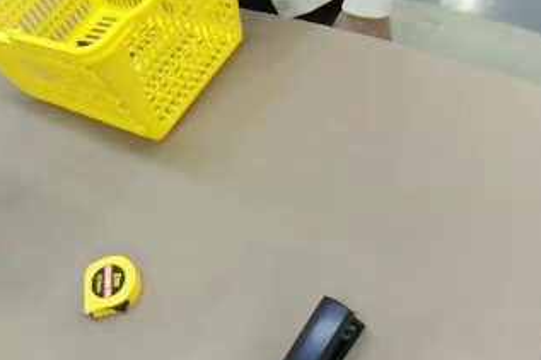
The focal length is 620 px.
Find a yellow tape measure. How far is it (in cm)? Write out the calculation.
Position in the image: (113, 285)
Edge pixels: (112, 256), (112, 313)
Size in the image = 313 − 256 = 57 px
Actual size ≈ 6.1 cm
Depth = focal length × actual size ÷ size in the image = 620 × 6.1 ÷ 57 = 66.4 cm
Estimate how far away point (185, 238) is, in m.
0.651
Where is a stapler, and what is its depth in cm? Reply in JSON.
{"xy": [333, 328], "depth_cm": 48.9}
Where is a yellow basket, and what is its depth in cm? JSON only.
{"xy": [103, 7], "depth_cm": 90.8}
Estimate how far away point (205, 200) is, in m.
0.666
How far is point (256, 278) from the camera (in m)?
0.596
